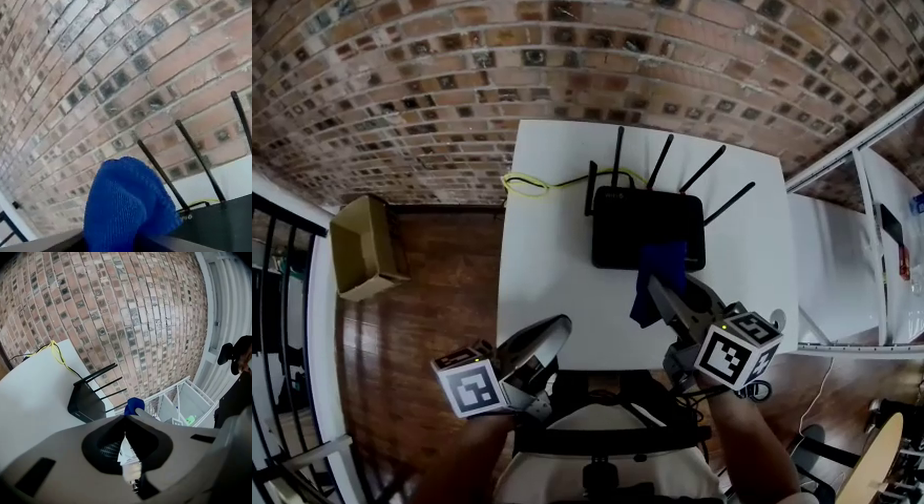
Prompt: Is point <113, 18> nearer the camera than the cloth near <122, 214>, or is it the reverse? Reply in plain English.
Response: Of point <113, 18> and the cloth near <122, 214>, the shallower in depth is the cloth near <122, 214>.

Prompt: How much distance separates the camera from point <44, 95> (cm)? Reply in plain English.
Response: Along the camera's viewing axis, point <44, 95> is 68.6 centimeters out.

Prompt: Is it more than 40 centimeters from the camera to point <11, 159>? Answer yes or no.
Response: Yes.

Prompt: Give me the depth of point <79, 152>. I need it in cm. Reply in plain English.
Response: Point <79, 152> has a depth from the camera of 70.0 centimeters.

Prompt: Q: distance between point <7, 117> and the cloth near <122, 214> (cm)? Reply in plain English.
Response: Taking depth into account, point <7, 117> and the cloth near <122, 214> are 111.7 centimeters apart.

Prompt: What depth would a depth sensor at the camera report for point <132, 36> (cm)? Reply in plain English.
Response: From where the picture was taken, point <132, 36> is about 47.5 centimeters away.

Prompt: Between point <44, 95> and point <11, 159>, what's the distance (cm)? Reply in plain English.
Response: In the real scene, point <44, 95> and point <11, 159> are separated by 73.3 centimeters, point to point.

